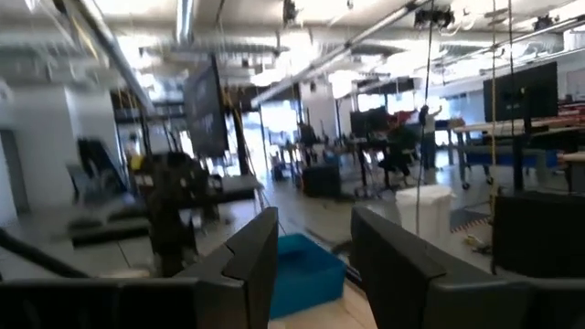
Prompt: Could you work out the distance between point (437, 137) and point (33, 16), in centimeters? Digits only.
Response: 550.1

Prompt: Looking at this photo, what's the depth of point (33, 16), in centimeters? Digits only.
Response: 337.5

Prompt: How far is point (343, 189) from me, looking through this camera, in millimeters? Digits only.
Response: 4682

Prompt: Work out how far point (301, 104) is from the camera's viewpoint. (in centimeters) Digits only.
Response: 519.4

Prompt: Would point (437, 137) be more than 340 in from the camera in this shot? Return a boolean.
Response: False

